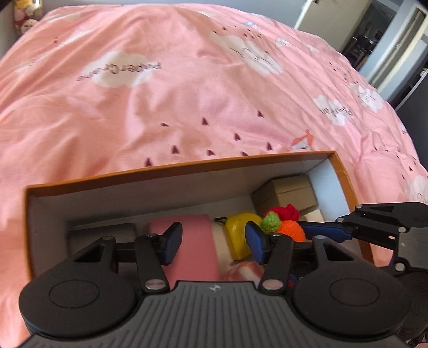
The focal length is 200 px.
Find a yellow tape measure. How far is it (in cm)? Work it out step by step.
Position in the image: (239, 236)
Opposite edges: (232, 257), (245, 212)
Size in the image = √((245 - 232)² + (257 - 212)²) = 47 px
Real size ≈ 5.7 cm
Depth = focal length · real size / size in the image = 200 · 5.7 / 47 = 24.3 cm
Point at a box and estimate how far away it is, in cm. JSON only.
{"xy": [174, 167], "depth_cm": 12.9}
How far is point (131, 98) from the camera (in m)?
0.298
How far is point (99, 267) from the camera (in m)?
0.062
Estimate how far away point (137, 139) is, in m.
0.252
